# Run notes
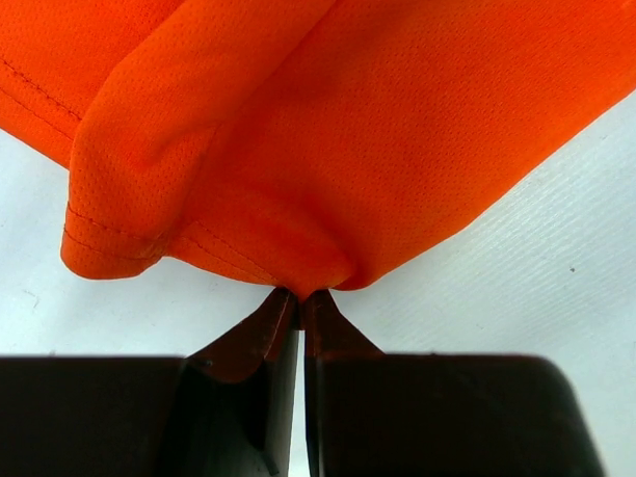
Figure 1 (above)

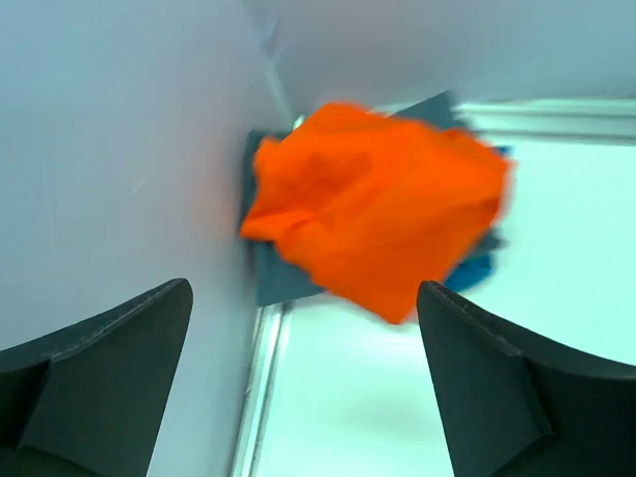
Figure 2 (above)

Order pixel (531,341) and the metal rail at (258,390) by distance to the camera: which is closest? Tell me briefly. Closer: pixel (531,341)
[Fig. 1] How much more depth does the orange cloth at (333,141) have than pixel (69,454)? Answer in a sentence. The gap is 89 mm.
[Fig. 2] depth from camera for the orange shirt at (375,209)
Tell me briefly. 353 mm, roughly.
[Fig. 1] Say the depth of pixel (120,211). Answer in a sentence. The depth is 108 mm.
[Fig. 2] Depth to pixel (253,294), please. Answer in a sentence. The camera is 520 mm from pixel (253,294).
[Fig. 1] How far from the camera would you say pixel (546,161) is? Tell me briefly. Maybe 126 mm.
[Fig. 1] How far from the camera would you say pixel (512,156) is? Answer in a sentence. The camera is 118 mm from pixel (512,156).
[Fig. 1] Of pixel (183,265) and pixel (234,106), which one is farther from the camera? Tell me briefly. Pixel (183,265), by depth.
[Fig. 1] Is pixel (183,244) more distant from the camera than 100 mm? Yes
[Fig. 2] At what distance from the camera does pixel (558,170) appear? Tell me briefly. 476 mm or so.
